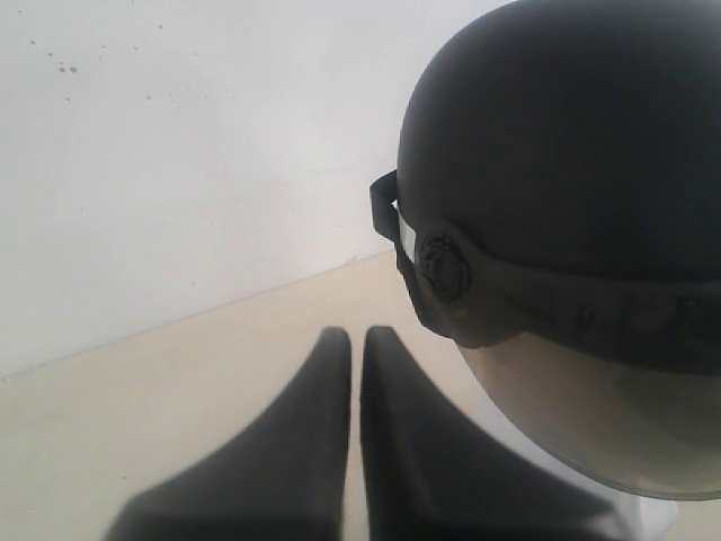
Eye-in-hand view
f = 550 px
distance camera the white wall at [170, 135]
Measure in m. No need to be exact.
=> Roughly 0.68 metres from the viewpoint.
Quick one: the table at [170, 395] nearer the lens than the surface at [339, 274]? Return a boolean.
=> True
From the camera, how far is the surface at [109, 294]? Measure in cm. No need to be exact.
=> About 74 centimetres.
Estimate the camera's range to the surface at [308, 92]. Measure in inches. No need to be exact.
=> 29 inches from the camera.
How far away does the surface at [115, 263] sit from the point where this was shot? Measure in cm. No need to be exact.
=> Its depth is about 72 centimetres.
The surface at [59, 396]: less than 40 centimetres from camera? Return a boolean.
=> False
